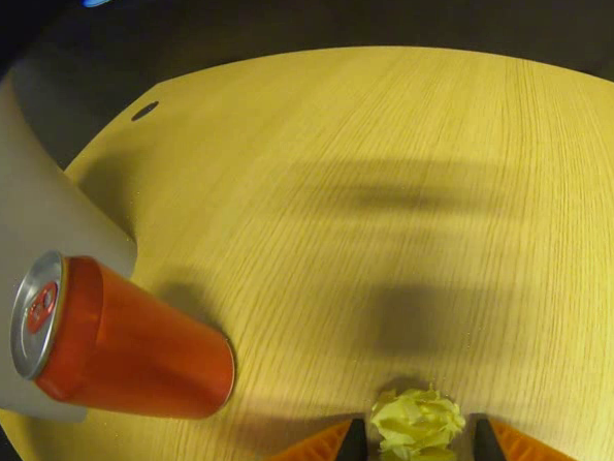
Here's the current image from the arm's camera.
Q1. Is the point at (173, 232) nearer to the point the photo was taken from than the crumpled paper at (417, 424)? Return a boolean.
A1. false

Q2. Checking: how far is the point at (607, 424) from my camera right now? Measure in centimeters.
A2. I'd say 8.1 centimeters.

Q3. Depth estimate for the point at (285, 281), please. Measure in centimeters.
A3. I'd estimate 18.7 centimeters.

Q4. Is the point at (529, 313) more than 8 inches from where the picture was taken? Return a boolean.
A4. false

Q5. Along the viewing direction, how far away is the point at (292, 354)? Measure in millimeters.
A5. It's about 160 millimeters away.

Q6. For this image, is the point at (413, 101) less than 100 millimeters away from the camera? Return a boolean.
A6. false

